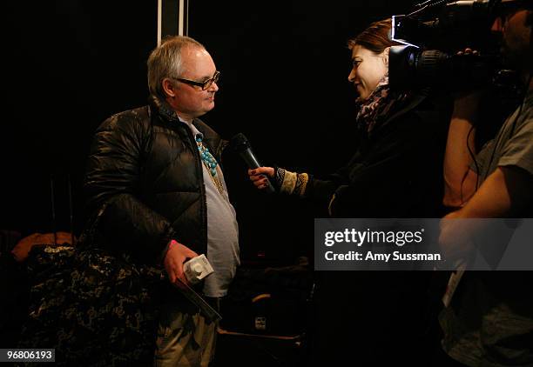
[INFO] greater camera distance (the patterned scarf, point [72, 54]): point [72, 54]
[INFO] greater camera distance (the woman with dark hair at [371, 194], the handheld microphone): the handheld microphone
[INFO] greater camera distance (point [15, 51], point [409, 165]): point [15, 51]
